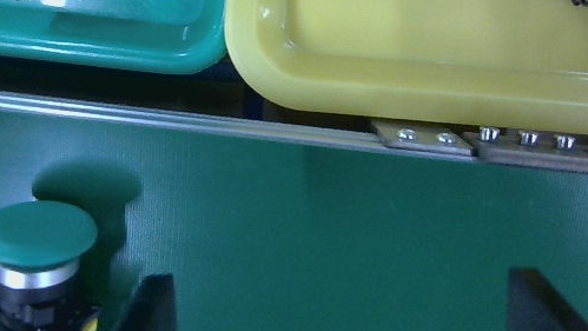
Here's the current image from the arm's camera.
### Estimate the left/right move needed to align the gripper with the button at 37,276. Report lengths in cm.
10 centimeters to the left to line up with the button at 37,276.

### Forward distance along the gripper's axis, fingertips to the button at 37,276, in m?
Approximately 0.03 meters.

